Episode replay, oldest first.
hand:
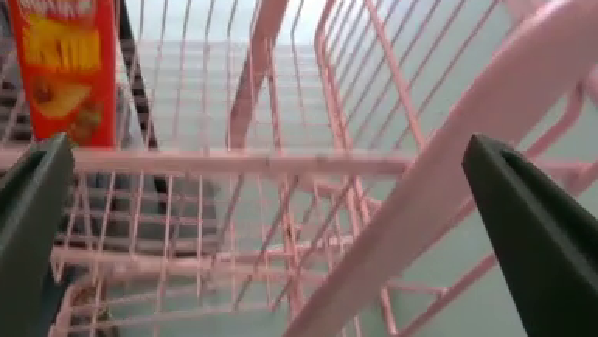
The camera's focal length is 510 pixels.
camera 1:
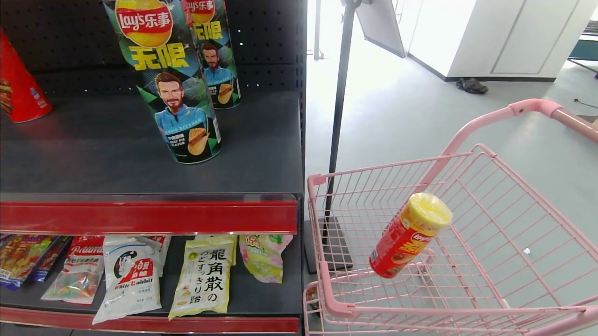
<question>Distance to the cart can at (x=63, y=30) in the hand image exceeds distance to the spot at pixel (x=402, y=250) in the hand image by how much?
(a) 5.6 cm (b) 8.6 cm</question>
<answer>a</answer>
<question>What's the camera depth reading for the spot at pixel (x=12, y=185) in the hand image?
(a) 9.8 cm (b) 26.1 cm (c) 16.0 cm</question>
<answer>a</answer>
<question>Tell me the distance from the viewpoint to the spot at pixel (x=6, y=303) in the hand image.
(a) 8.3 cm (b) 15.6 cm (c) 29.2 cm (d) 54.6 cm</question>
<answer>a</answer>
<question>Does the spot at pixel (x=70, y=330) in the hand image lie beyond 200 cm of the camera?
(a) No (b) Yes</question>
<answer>a</answer>
